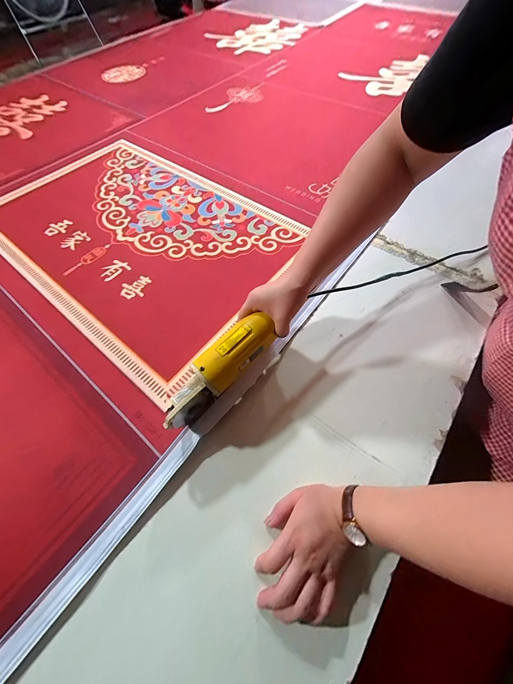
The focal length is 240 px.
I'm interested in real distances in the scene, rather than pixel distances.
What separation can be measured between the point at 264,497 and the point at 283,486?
1.18 inches

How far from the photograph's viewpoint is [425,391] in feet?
1.26

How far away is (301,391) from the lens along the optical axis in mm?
388

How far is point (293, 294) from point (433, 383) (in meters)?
0.28

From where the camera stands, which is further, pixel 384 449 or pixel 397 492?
pixel 384 449

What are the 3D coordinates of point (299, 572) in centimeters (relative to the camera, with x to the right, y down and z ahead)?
(4.7, 25.2, 25.7)

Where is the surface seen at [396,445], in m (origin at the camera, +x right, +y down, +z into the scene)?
(0.207, 0.154, 0.349)

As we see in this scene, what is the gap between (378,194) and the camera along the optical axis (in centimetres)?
30.2

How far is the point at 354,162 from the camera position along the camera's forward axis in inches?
11.91

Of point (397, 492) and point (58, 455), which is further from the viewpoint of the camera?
point (58, 455)

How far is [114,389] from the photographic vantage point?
1.289ft

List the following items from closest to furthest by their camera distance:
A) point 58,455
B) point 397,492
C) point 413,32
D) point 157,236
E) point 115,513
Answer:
point 397,492, point 115,513, point 58,455, point 157,236, point 413,32

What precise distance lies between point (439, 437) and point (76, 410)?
55.8 cm

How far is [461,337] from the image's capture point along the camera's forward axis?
43.0cm

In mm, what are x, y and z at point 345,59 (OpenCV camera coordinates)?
(422, -1331, 1111)

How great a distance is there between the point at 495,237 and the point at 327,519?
13.32 inches

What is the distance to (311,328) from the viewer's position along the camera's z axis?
0.44m

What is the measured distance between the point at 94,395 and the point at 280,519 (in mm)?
339

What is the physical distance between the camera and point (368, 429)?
1.187ft

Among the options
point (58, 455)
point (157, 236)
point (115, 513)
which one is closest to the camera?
point (115, 513)

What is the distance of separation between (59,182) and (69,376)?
64.6 centimetres

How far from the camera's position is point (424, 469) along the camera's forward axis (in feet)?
1.09

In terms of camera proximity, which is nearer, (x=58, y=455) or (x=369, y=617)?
(x=369, y=617)
